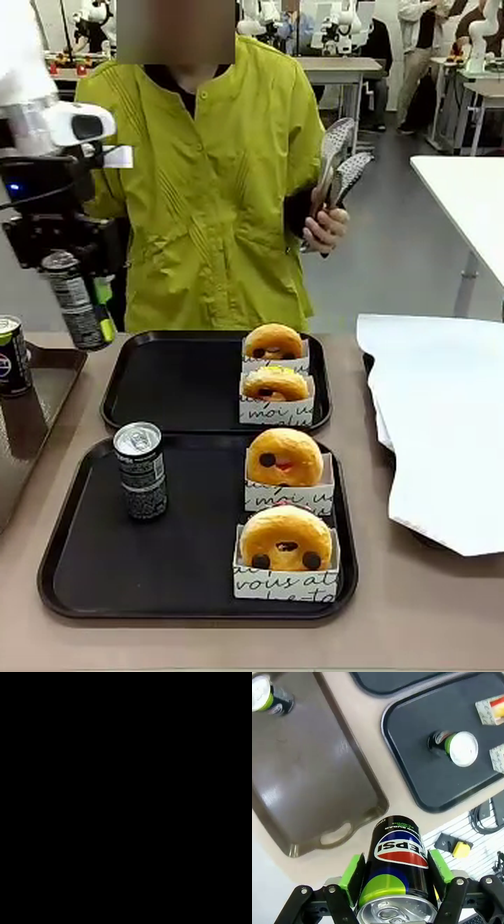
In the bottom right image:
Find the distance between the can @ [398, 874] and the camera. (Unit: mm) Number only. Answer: 106
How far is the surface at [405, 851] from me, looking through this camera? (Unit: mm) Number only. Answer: 129
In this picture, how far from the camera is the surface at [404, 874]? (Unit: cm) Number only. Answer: 10.6
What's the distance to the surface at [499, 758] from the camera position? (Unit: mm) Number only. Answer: 363
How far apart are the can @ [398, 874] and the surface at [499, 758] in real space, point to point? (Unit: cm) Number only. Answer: 39.0
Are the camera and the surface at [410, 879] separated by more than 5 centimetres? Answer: Yes.
